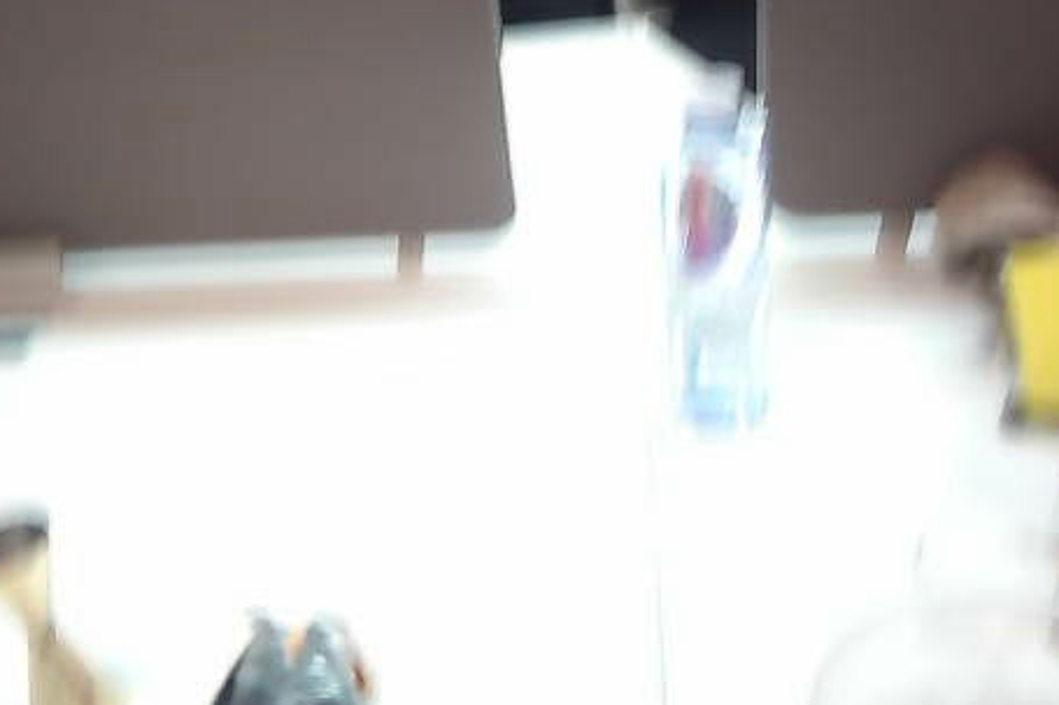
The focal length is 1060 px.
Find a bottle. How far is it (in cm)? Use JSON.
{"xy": [715, 187], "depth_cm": 60.3}
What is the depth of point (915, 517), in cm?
60.6
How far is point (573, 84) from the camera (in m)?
1.456
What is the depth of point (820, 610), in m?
0.553
